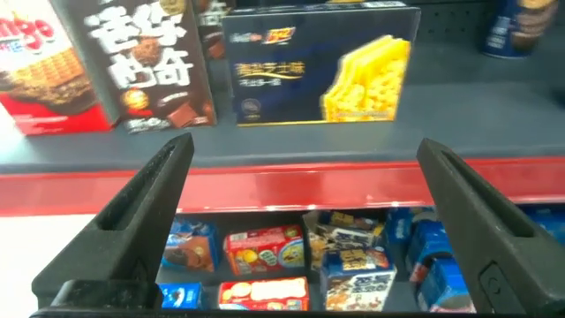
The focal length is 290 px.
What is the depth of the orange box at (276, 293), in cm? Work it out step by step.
Real span ≈ 14.6 cm
Endpoints: (219, 293), (308, 293)
Span in the image = 308 − 219 = 89 px
Depth = focal length × real span / span in the image = 290 × 14.6 / 89 = 47.6 cm
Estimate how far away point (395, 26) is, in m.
0.242
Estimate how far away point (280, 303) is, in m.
0.468
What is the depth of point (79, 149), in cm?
28.1
